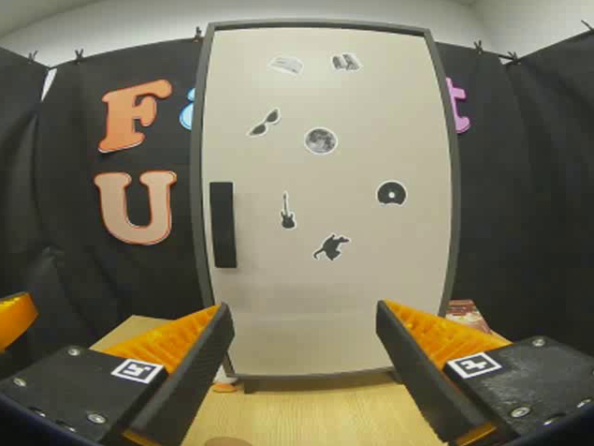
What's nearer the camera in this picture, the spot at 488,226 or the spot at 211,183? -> The spot at 211,183
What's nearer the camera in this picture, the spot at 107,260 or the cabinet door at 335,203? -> The cabinet door at 335,203
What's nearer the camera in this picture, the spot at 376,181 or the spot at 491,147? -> The spot at 376,181
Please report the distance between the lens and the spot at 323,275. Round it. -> 42 cm
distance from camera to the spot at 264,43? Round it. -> 36 cm
